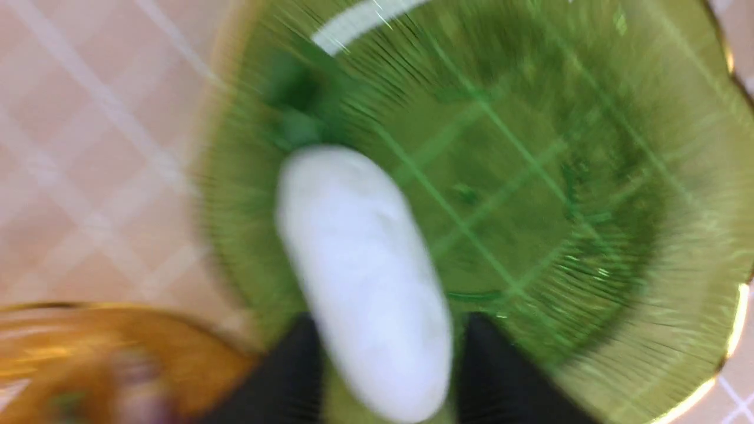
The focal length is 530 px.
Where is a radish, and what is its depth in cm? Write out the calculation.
Pixel: (359, 265)
Opposite edges: (309, 306), (430, 258)
Size in pixels = √((430 - 309)² + (306 - 258)²) = 130 px
Physical size ≈ 5.2 cm
Depth = focal length × physical size / size in pixels = 530 × 5.2 / 130 = 21.2 cm
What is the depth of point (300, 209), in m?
0.205
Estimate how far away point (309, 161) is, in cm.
20.2
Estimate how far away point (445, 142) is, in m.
0.243
